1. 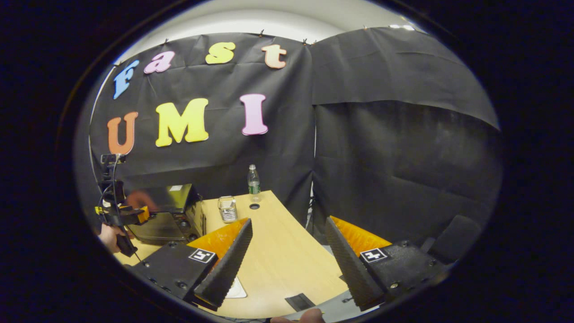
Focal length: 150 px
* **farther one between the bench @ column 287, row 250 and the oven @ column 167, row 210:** The bench
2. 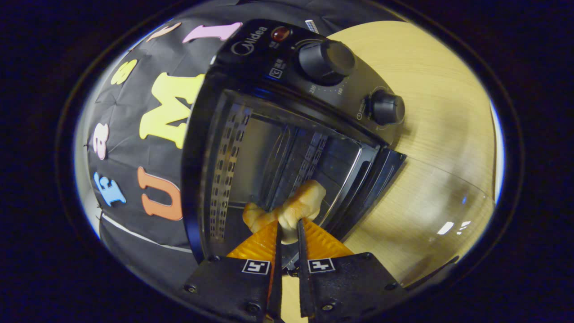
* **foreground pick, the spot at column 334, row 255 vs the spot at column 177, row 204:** The spot at column 334, row 255
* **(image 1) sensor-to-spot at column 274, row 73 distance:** 907 millimetres
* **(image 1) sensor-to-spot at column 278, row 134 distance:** 1006 millimetres
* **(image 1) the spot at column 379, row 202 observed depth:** 666 millimetres
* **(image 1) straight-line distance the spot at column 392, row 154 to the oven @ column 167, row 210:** 956 millimetres
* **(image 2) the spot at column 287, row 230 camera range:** 116 millimetres
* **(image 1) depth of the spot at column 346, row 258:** 75 millimetres
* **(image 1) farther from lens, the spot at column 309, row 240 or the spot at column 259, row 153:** The spot at column 259, row 153
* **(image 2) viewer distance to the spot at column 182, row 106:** 441 millimetres
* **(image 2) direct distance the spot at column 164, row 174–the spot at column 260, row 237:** 631 millimetres
